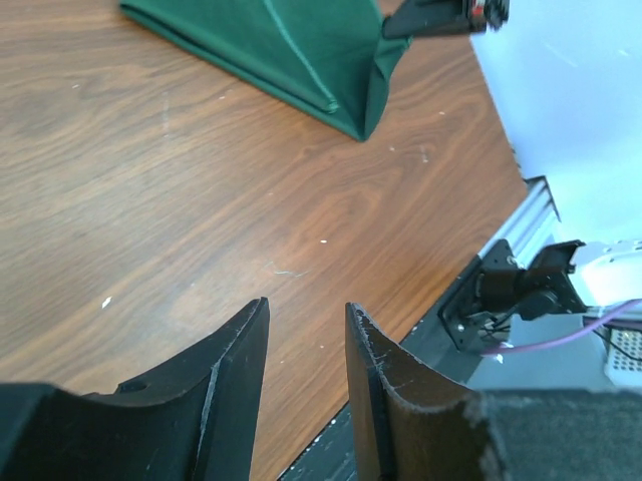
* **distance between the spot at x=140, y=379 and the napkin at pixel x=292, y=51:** 0.41 metres
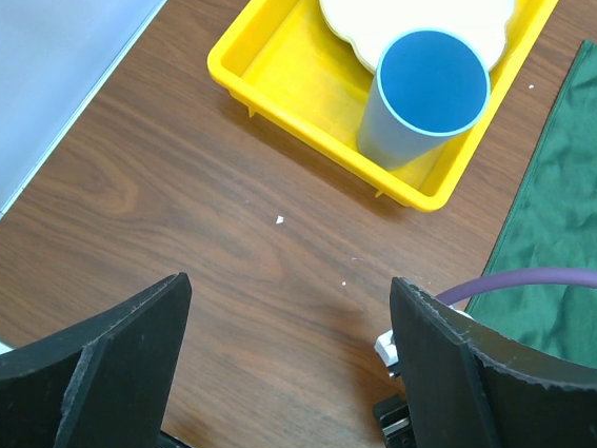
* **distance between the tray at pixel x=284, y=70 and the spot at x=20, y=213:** 0.29 metres
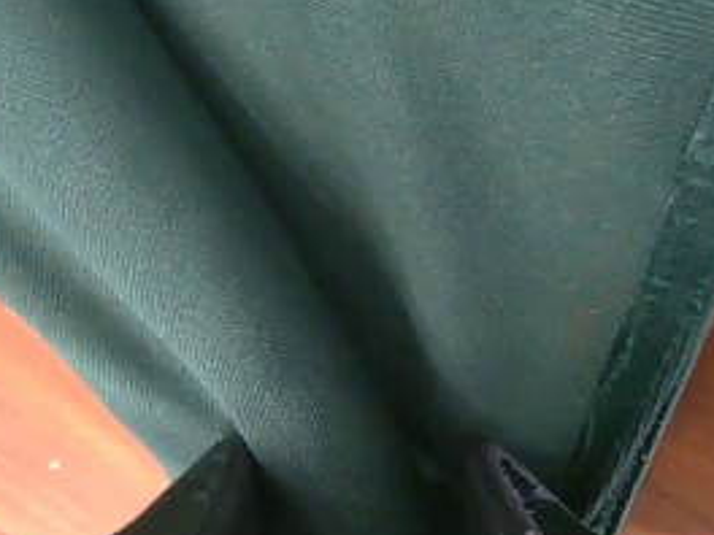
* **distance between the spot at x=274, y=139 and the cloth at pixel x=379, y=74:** 0.02 metres
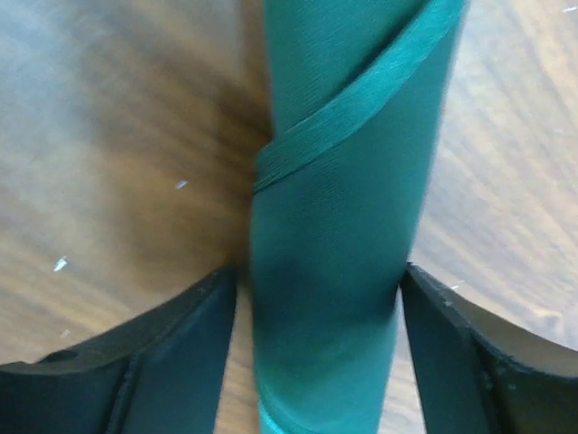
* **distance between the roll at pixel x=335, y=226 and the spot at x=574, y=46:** 0.09 metres
